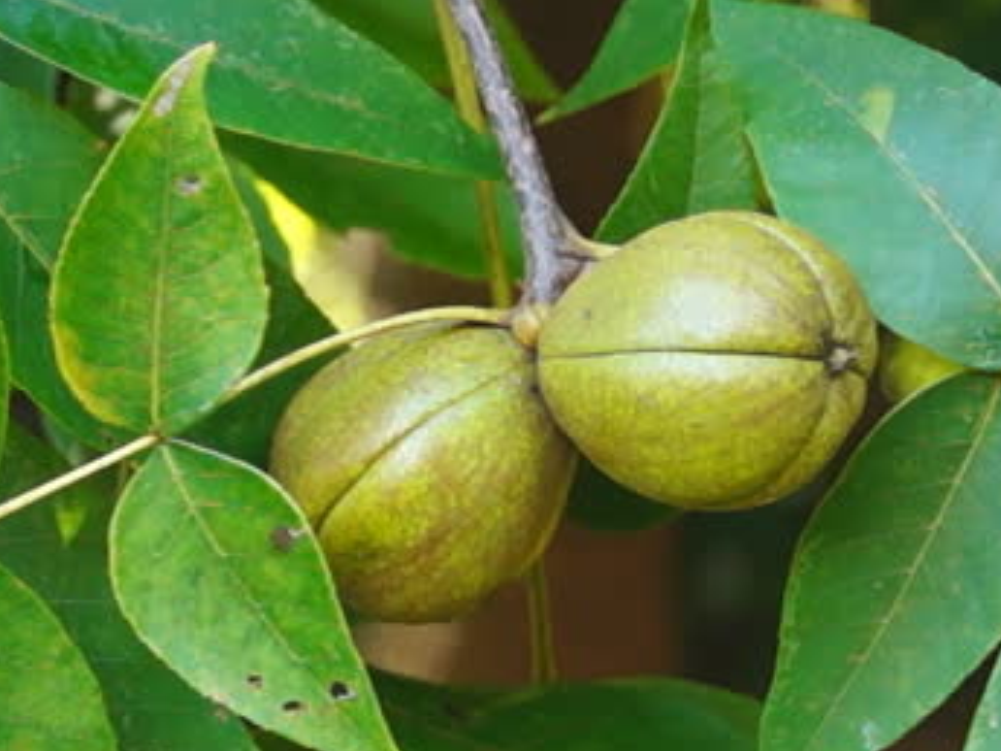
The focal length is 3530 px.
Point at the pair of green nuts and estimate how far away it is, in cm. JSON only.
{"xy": [592, 382], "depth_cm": 38.6}
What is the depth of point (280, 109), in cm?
41.8
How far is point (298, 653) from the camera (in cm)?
36.3
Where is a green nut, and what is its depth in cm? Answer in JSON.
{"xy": [711, 359], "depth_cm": 38.0}
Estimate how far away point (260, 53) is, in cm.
42.3
